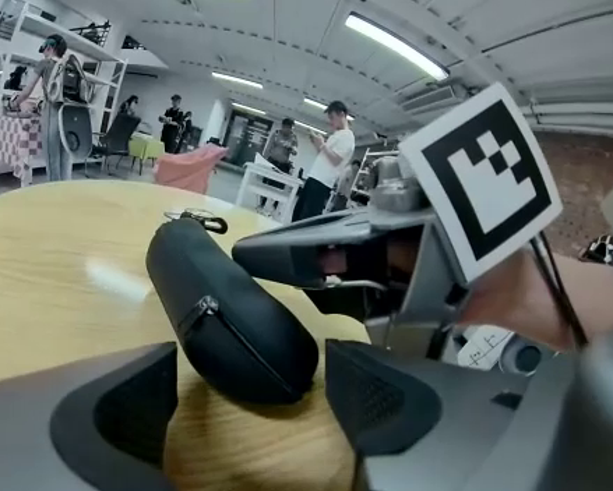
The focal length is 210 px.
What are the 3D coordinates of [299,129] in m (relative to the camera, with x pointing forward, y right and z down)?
(4.640, -0.076, -2.759)

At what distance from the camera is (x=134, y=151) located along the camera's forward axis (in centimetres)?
241.7

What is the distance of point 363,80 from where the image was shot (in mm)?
3174

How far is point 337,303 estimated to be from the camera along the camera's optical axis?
0.588 ft

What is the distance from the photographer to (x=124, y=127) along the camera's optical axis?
1.84 meters

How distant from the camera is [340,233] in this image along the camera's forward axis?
0.12 metres

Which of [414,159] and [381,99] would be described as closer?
[414,159]

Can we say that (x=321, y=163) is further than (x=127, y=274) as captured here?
Yes

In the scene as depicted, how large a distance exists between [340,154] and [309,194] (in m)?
0.51

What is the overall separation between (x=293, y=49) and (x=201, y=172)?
9.157ft

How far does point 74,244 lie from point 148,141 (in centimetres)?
361.9

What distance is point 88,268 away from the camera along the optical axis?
12.5 cm

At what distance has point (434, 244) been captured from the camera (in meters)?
0.09

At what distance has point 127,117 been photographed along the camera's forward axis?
5.907 ft

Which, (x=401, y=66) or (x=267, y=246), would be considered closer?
(x=267, y=246)

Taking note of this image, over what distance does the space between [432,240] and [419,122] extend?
15.366ft

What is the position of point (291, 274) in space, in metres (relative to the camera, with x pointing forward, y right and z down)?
(0.127, -0.009, 0.017)

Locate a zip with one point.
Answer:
(217,311)
